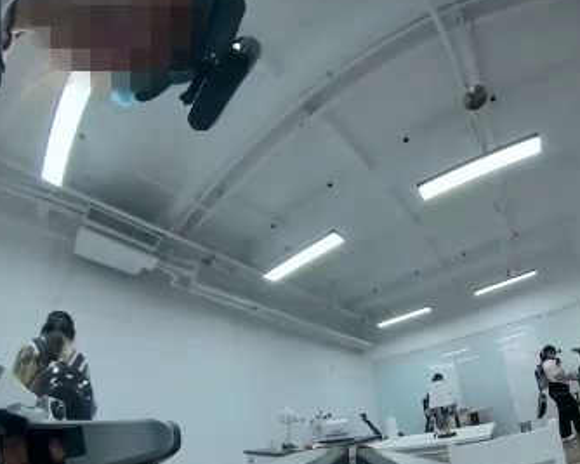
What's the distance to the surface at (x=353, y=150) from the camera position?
It's roughly 2.87 metres from the lens.

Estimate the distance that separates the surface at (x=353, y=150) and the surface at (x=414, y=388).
It's about 4.92 metres.

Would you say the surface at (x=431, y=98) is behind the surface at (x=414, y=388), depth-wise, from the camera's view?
nope

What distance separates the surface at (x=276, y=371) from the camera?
It's about 4.08 metres away.

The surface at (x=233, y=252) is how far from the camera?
Looks like 4.36 metres.

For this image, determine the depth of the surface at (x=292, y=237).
Depth: 4.14 metres.

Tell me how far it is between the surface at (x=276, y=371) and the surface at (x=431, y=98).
They're about 4.41 metres apart.

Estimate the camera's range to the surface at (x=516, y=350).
The surface at (x=516, y=350) sits about 3.59 metres away.

